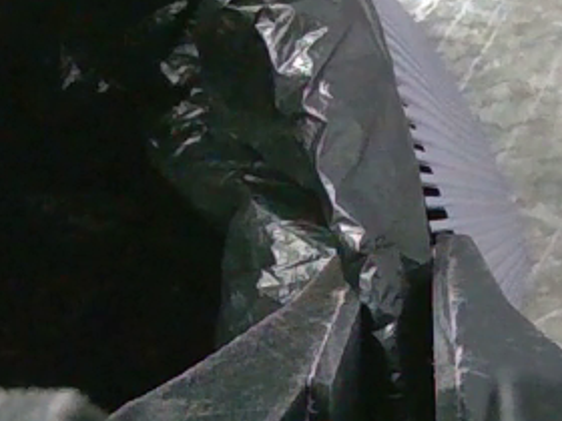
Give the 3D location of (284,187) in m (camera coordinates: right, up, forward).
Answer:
(0.001, 0.004, 0.166)

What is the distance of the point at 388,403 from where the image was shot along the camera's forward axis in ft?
0.370

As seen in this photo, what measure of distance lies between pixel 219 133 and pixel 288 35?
0.080m

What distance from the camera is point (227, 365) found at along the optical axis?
0.301ft

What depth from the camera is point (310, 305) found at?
109 mm

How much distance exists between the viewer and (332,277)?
0.119 metres

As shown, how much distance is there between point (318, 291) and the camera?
0.115 metres

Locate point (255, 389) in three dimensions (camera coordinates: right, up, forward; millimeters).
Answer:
(-2, -16, 83)

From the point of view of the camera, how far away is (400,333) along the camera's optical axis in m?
0.114

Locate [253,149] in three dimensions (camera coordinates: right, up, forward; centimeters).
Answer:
(-0.5, 1.2, 17.6)

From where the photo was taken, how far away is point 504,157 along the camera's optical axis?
399 millimetres

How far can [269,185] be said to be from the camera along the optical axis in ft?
0.557

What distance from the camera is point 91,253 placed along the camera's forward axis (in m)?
0.275
